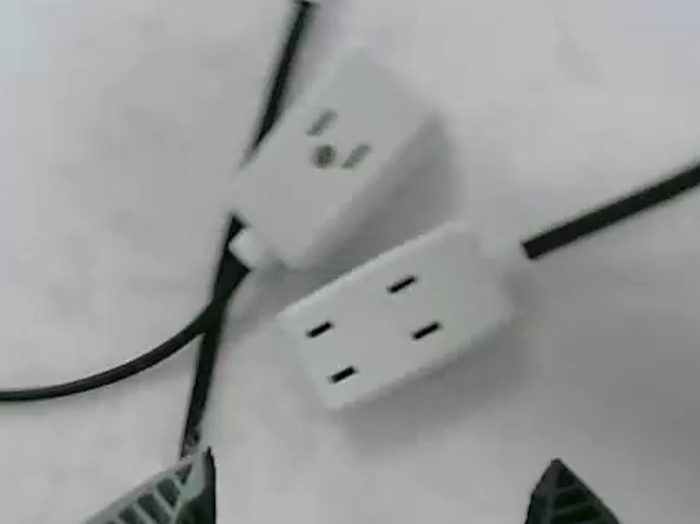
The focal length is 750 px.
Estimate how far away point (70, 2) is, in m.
0.201
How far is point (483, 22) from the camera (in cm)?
17.2
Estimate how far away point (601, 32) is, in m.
0.165
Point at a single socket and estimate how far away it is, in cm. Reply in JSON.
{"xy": [334, 156], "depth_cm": 17.0}
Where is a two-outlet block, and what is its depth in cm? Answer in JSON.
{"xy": [392, 317], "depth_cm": 16.8}
